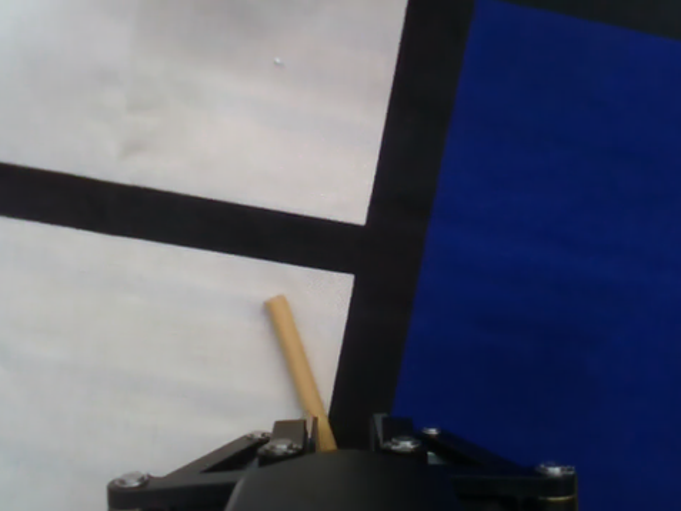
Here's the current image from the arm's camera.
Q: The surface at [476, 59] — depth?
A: Approximately 262 mm.
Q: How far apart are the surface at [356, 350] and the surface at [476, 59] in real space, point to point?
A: Approximately 131 mm.
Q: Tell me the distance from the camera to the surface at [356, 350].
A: Approximately 275 mm.
